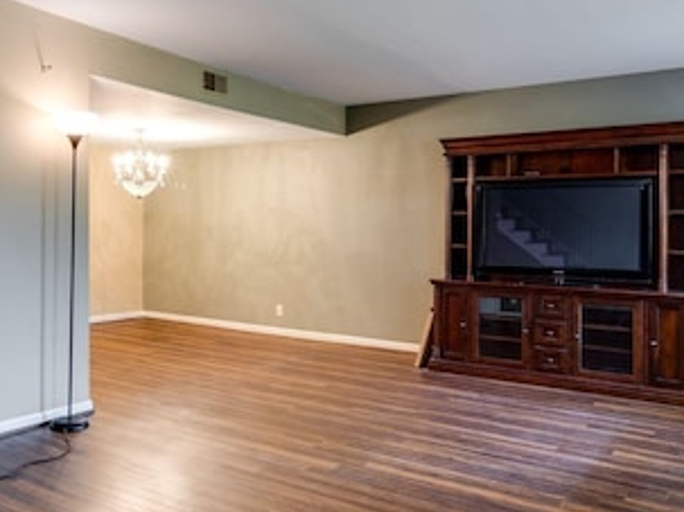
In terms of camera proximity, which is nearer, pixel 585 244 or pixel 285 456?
pixel 285 456

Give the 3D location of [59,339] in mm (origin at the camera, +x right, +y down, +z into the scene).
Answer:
(-1796, 535, 4249)

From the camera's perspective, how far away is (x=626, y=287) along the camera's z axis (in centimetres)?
613

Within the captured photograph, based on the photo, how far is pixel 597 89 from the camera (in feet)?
21.7

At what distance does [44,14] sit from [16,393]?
2294 mm

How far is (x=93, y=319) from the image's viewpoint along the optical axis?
860 centimetres

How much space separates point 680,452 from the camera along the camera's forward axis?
14.7ft

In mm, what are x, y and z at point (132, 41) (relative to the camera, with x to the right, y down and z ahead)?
(-1462, -1487, 4724)

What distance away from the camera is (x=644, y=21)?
4.90 metres

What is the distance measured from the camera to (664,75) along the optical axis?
20.9 ft

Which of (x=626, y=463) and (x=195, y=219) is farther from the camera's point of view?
(x=195, y=219)

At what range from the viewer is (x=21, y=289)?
395cm

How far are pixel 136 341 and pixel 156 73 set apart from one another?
346 cm

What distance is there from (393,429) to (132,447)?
5.42 feet

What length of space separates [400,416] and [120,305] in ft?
17.6

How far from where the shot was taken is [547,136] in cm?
647

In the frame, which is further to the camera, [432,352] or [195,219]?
[195,219]

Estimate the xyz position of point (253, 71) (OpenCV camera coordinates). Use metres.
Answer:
(-0.76, -1.55, 5.91)

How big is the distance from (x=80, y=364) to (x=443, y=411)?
252 cm

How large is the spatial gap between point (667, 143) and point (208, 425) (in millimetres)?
4183

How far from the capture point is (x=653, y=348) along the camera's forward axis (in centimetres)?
584

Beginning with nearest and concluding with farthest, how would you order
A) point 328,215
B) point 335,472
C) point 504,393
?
point 335,472, point 504,393, point 328,215

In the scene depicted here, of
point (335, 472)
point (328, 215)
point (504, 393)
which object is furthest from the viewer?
point (328, 215)
